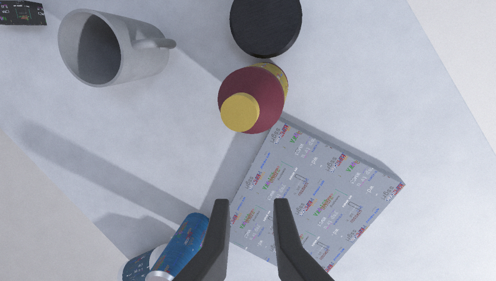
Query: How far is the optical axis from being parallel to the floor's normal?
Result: 23°
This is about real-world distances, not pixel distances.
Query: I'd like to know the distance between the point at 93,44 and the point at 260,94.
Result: 9.4 inches
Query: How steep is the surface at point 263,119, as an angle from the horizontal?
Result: 58°
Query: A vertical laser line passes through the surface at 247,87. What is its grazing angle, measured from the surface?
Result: 32°
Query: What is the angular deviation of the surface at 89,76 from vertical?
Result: 0°
